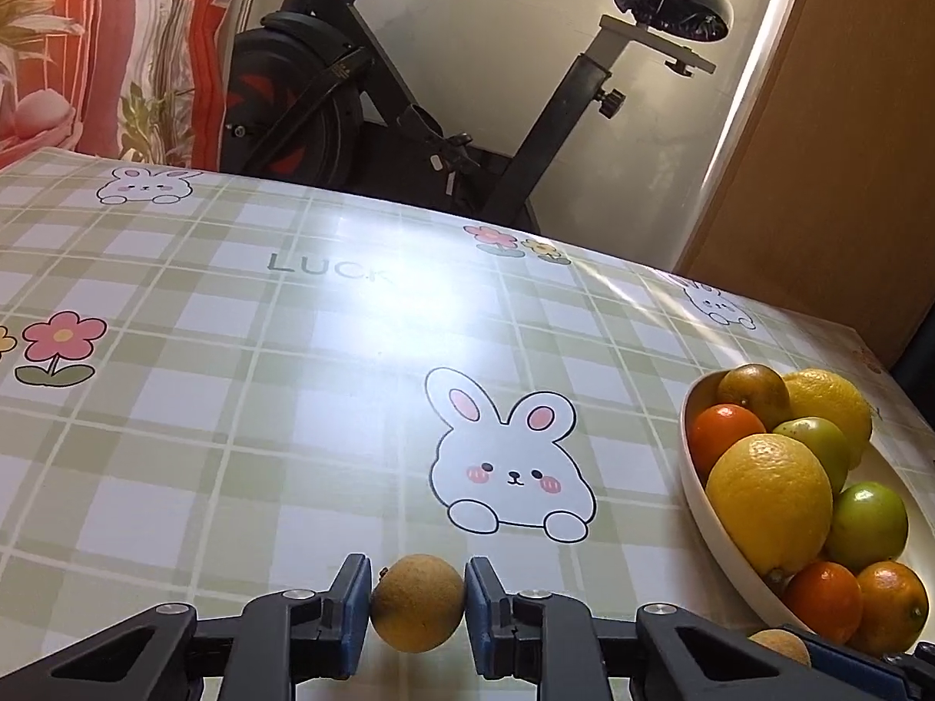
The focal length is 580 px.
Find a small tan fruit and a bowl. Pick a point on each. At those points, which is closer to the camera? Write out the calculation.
Small tan fruit: pixel (419, 595), depth ≈ 13.4 cm
Bowl: pixel (760, 595), depth ≈ 17.3 cm
Compare the depths: 13.4 < 17.3
Closer to the camera: small tan fruit
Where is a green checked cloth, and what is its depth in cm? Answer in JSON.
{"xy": [111, 391], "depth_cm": 20.5}
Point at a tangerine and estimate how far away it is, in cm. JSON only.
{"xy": [722, 425], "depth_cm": 22.8}
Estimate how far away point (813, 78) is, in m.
0.403
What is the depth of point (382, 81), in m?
0.912
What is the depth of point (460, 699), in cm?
15.3
